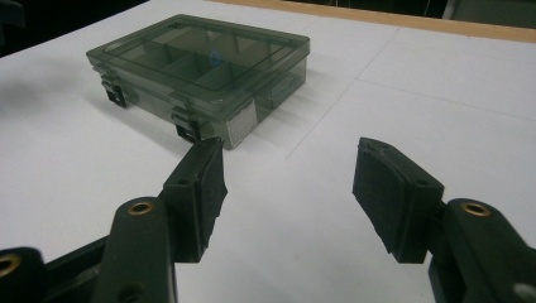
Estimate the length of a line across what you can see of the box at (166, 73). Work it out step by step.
Actual size ~ 20.5 cm
Opposite edges: (90, 60), (287, 96)
Size in the image = sqrt((287 - 90)**2 + (96 - 60)**2) = 200 px
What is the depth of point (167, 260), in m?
0.054
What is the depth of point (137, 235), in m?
0.060
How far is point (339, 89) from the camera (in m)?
0.281
